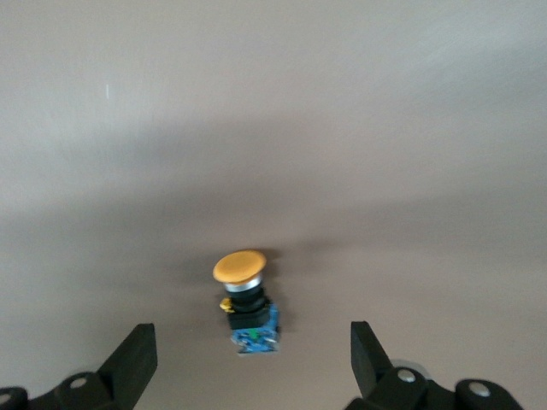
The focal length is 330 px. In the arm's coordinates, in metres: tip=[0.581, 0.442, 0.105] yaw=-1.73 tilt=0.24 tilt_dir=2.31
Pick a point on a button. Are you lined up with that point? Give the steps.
Button: at (245, 301)
Spot straight below the gripper: (279, 244)
Offset right in the picture ~ -0.022 m
Offset up in the picture ~ -0.035 m
Picture right, in the arm's axes = (cos(yaw), sin(yaw)) = (cos(-1.73), sin(-1.73)) = (-0.159, -0.987)
Picture up, in the arm's axes = (-sin(yaw), cos(yaw)) = (0.987, -0.159)
Move = offset right * picture right + offset up * picture up = -0.022 * (-0.159, -0.987) + (-0.035) * (0.987, -0.159) = (-0.031, 0.027) m
Target = tip + move = (0.581, 0.442) + (-0.031, 0.027) = (0.550, 0.469) m
Length of the move = sqrt((-0.031)**2 + 0.027**2) = 0.041 m
Lined up (within 0.02 m)? 0.041 >= 0.02, so no
